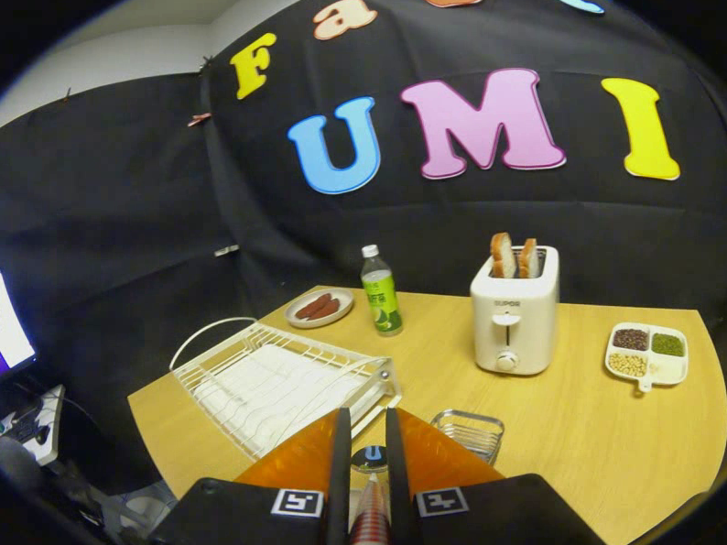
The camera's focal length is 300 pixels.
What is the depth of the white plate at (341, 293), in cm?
84.9
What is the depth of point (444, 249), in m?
0.754
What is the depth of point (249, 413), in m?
0.442
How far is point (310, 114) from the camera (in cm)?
74.6
